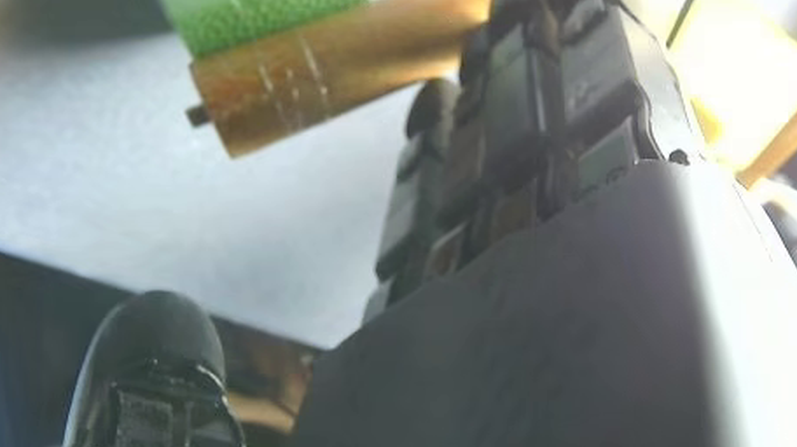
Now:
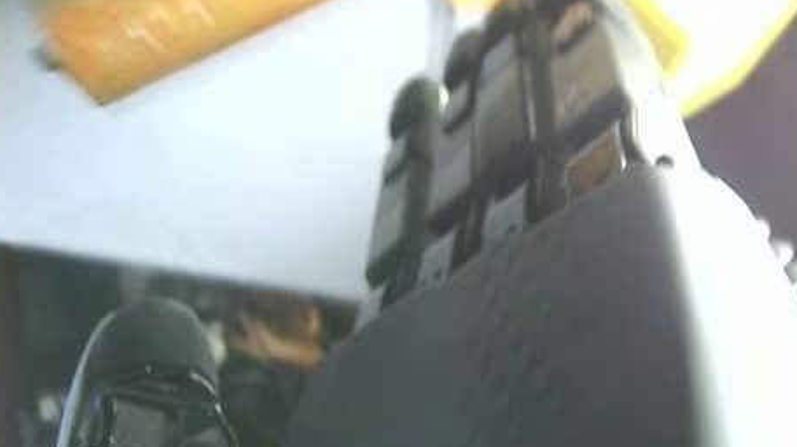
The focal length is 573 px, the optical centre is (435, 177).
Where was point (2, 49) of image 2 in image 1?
[115, 98]
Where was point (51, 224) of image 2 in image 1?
[118, 261]
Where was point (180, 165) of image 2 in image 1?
[242, 215]
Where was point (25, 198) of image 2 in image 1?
[102, 234]
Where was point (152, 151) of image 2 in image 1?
[221, 200]
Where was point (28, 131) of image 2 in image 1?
[120, 173]
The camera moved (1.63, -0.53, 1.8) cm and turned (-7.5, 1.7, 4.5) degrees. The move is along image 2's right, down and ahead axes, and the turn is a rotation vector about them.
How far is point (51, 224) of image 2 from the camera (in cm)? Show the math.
In image 1: (118, 261)
Lens distortion: small
Without the rotation = (118, 261) rotated by (7.5, -1.7, -4.5) degrees = (105, 212)
Parallax in x = 105 - 51 = 54 px
Pixels from centre = 105 - 435 = -330 px
Depth = (focal length · move right - pixels from centre · move ahead) / parallax = (573 · 1.63 - (-330) · 1.8) / 54 = (933.99 - (-594)) / 54 = 1527.99 / 54 = 28.3 cm
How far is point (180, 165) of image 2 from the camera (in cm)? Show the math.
In image 1: (242, 215)
Lens distortion: small
Without the rotation = (242, 215) rotated by (7.5, -1.7, -4.5) degrees = (224, 156)
Parallax in x = 224 - 180 = 44 px
Pixels from centre = 224 - 435 = -211 px
Depth = (focal length · move right - pixels from centre · move ahead) / parallax = (573 · 1.63 - (-211) · 1.8) / 44 = (933.99 - (-379.8)) / 44 = 1313.79 / 44 = 29.9 cm
